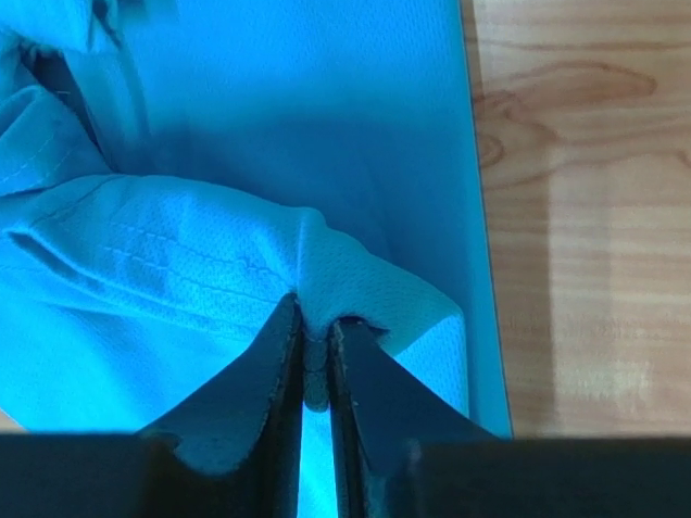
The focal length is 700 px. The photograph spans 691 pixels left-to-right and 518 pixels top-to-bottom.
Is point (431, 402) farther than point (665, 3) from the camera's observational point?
No

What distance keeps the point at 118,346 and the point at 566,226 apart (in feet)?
0.483

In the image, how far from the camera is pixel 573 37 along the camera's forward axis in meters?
0.154

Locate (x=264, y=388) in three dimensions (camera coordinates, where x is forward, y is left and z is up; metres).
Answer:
(0.092, 0.011, -0.017)

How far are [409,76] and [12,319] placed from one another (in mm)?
163

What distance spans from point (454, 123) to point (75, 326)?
14.2 cm

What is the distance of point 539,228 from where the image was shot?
0.181 m

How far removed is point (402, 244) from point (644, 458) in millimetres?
158

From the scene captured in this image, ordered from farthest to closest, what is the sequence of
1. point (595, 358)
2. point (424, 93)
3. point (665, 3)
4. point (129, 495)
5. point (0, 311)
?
1. point (0, 311)
2. point (595, 358)
3. point (424, 93)
4. point (665, 3)
5. point (129, 495)

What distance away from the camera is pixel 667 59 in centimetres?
14.9

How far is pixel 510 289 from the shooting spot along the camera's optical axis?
0.194 metres

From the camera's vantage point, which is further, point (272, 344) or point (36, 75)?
point (36, 75)

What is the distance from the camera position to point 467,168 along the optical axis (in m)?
0.174

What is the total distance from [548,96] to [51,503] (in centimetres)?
15.3

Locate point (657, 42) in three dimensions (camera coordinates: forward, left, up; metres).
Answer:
(0.148, -0.066, 0.046)

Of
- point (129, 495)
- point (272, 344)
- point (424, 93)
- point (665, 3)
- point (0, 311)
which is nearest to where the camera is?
point (129, 495)

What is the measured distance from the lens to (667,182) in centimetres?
16.2

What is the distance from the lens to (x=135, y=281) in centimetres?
16.9

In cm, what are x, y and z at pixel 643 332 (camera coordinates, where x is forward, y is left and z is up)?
(18.4, -7.7, -1.9)

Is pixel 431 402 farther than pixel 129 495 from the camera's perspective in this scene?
Yes

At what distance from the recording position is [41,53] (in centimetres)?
21.0

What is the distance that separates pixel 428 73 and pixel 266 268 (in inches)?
2.42

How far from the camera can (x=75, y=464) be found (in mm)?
33
